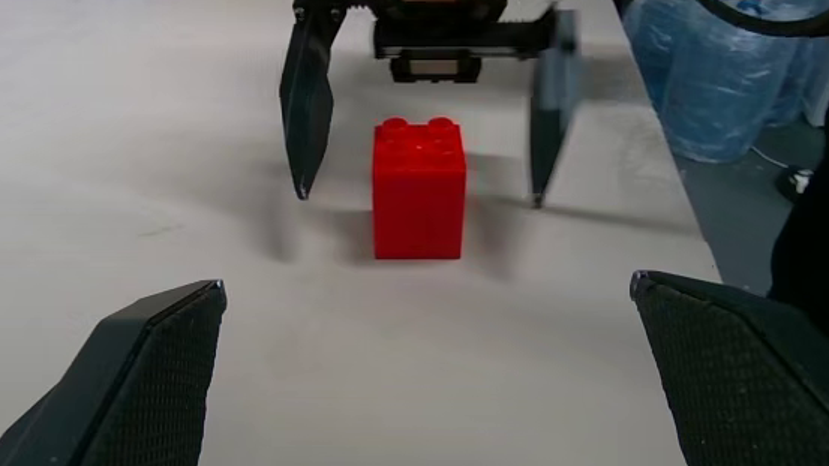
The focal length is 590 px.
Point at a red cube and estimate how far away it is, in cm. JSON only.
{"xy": [418, 189], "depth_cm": 19.3}
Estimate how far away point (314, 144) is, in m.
0.221
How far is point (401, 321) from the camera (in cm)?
18.8
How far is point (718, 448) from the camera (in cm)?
7.7
